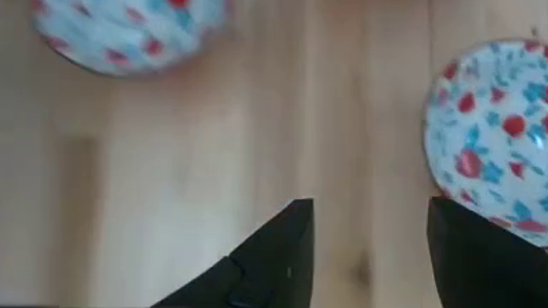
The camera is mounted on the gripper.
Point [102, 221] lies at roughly 30.7 cm from the camera.
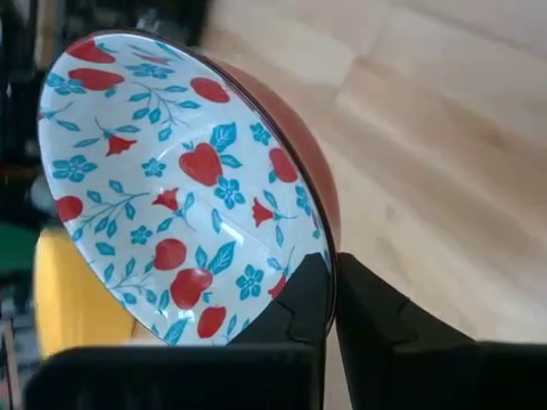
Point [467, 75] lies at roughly 23.9 cm from the camera.
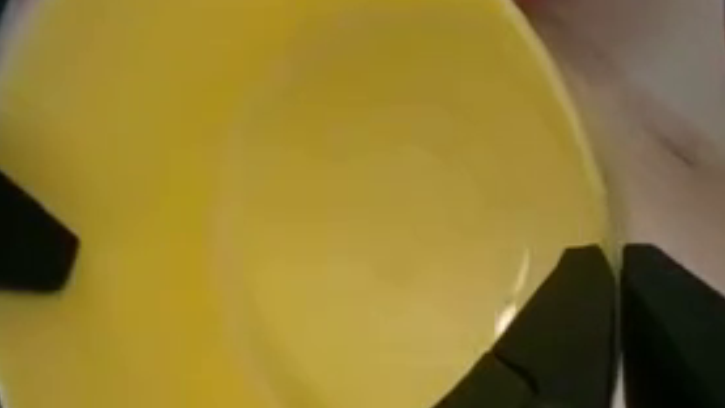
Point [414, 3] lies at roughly 14.4 cm from the camera.
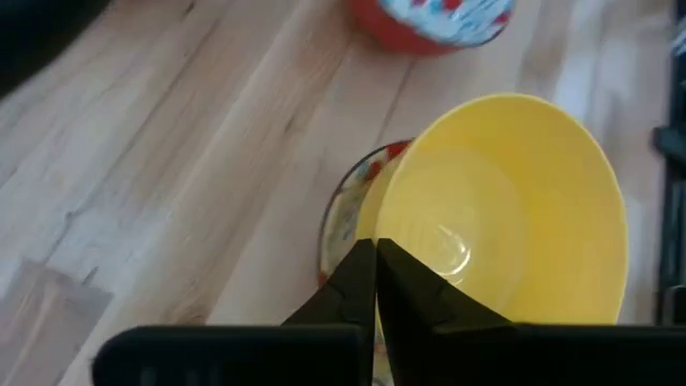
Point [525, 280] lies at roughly 16.6 cm from the camera.
